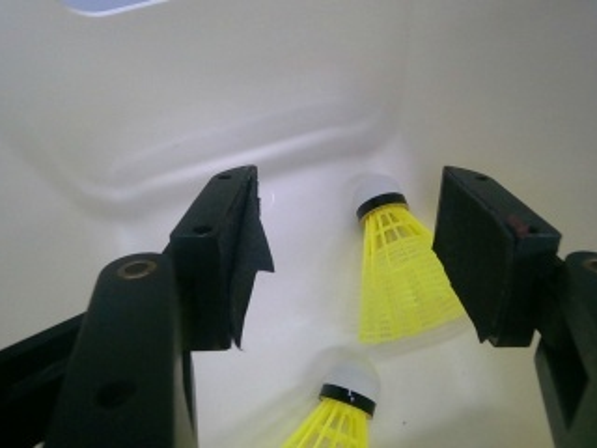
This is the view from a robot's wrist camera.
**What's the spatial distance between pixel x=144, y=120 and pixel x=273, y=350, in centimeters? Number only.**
13.5

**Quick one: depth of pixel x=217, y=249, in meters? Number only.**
0.081

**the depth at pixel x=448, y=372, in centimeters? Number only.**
20.7

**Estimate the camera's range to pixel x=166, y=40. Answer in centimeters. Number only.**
17.2

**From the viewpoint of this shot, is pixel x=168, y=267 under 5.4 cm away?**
no

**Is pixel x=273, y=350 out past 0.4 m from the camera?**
no

